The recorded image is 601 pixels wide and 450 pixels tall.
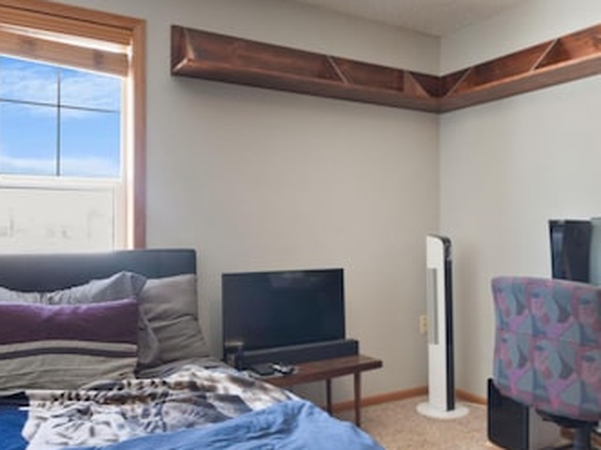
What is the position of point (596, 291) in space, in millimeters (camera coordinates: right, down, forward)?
(1121, 250, 2067)

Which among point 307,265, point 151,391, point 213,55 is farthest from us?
point 307,265

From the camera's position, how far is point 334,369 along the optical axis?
123 inches

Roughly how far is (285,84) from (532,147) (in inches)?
63.1

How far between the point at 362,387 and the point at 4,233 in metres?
2.38

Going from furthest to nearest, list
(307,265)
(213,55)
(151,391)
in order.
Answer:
(307,265) > (213,55) > (151,391)

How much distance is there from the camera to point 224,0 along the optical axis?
3.38 meters

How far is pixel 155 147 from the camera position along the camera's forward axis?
3.16 m

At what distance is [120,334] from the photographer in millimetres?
2328

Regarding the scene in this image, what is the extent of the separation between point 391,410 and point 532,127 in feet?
6.77

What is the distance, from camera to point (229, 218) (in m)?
3.39

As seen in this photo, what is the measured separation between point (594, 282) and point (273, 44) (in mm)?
2309

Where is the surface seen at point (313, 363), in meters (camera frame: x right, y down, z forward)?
(0.08, 0.80, 3.22)

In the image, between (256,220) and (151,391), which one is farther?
(256,220)

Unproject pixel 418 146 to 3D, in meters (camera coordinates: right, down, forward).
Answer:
(0.88, -0.58, 4.09)

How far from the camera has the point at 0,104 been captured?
2910 millimetres

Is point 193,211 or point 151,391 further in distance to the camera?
point 193,211

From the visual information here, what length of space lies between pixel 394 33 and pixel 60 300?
9.32ft

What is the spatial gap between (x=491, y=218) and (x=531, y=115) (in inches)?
28.6

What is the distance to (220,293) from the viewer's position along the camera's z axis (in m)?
3.35

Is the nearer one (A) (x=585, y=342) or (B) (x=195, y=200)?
(A) (x=585, y=342)

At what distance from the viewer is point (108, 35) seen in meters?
3.08

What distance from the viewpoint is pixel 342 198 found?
379 centimetres
